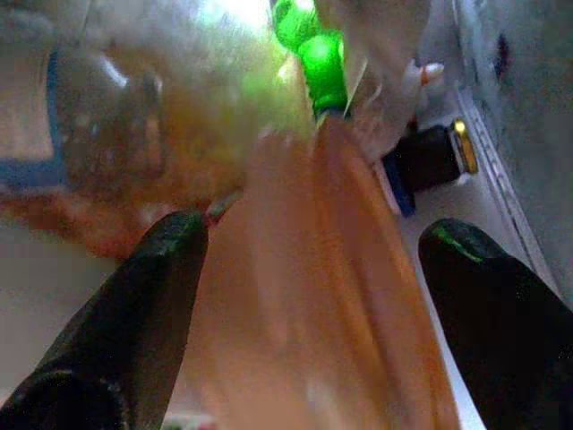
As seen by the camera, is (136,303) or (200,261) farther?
(200,261)

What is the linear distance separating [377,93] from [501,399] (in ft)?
0.697

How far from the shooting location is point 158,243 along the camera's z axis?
79 mm

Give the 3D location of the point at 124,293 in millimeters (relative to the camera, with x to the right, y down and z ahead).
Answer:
(-30, 14, 65)

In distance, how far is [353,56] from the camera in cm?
23.1

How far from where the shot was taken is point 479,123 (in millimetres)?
501

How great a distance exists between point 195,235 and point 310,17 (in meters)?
0.262

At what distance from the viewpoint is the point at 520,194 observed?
0.406 m

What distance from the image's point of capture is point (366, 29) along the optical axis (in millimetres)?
220

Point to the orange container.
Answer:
(331, 295)

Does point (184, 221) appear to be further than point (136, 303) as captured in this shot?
Yes

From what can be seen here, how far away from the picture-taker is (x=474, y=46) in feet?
1.321

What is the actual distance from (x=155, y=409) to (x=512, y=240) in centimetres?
44.3

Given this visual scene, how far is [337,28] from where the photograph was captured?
23.1 centimetres

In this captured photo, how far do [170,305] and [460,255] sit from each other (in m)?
0.064

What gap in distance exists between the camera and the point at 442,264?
9.1cm

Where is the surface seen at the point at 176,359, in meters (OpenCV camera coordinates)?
(-0.025, 0.031, 0.078)

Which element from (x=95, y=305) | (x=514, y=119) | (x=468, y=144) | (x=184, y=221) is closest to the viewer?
(x=95, y=305)
